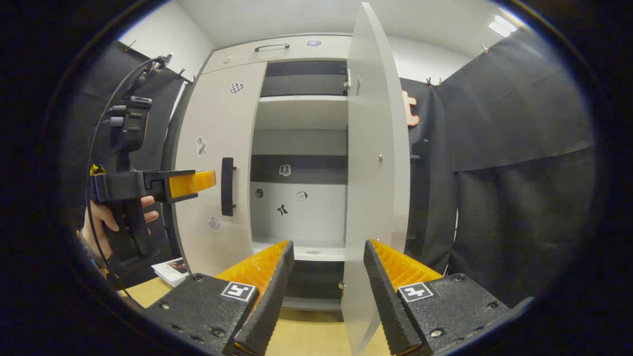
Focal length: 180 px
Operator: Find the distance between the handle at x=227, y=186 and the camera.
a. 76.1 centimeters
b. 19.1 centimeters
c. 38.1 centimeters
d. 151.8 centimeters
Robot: b
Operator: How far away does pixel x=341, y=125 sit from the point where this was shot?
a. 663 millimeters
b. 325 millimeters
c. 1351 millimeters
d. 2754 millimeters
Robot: b
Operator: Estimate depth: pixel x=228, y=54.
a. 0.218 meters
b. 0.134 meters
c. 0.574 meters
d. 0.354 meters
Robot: a
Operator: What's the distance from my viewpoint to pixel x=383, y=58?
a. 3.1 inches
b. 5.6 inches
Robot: a
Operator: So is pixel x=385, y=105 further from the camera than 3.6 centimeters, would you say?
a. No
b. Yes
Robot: b
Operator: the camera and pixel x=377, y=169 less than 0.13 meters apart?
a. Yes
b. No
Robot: a
